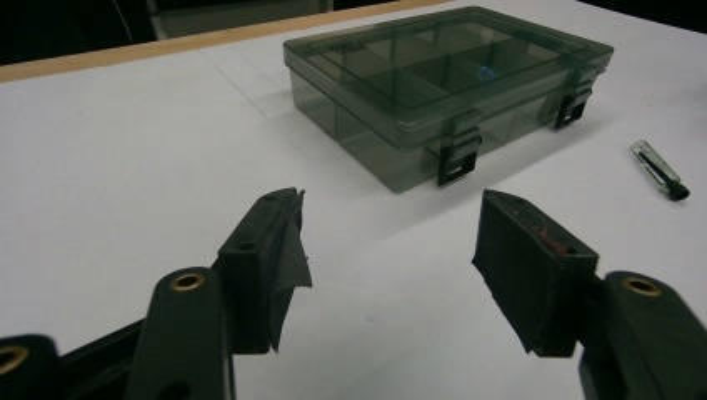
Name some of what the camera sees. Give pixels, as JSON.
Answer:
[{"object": "box", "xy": [442, 85]}, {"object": "vial", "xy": [659, 172]}]

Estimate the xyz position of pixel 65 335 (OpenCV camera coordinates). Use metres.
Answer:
(-0.164, 0.077, 0.205)

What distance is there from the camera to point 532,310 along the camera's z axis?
7.8cm

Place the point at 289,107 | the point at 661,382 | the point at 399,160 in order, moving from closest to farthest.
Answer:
the point at 661,382
the point at 399,160
the point at 289,107

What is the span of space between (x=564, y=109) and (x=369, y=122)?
0.216 metres

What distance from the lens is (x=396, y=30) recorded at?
16.19 inches

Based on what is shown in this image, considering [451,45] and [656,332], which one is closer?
[656,332]

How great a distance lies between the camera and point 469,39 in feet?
1.488

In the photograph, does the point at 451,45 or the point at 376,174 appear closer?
the point at 376,174

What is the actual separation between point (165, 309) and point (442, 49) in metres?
0.457

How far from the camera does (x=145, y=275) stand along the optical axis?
0.237m

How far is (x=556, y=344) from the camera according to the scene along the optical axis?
7.6 cm

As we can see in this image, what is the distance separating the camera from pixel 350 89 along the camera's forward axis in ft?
0.963

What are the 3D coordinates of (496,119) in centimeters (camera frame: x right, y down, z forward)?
(12.3, -7.0, 31.3)

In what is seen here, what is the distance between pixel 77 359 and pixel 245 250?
3.2cm

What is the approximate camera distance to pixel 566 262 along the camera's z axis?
70 millimetres

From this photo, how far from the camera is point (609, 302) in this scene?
6.4cm

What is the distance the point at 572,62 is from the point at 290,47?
0.267m
